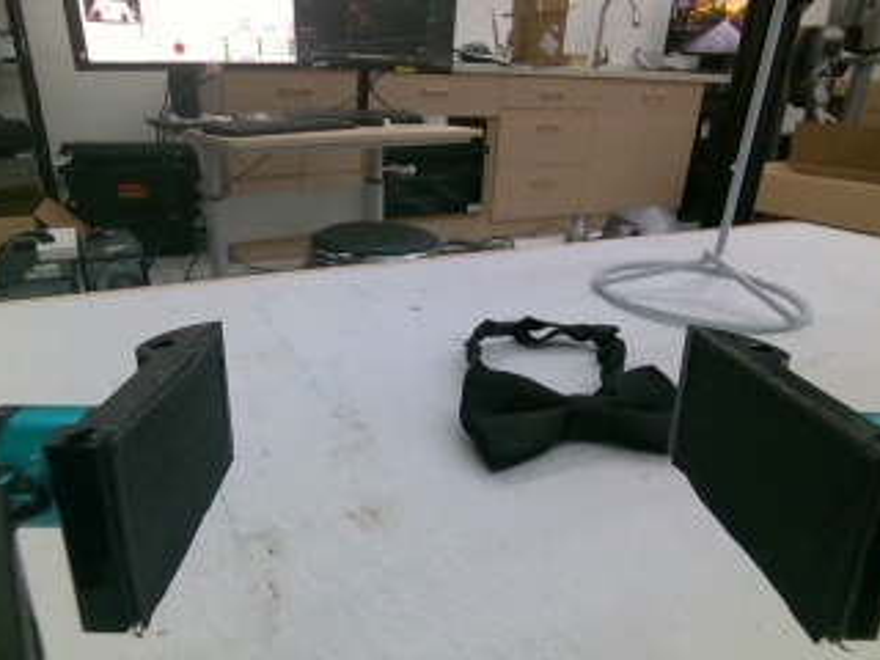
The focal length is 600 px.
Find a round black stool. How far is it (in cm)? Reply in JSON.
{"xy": [361, 240], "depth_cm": 141.3}
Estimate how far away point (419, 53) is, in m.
1.92
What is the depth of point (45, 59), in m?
2.61
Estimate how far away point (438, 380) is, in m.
0.29
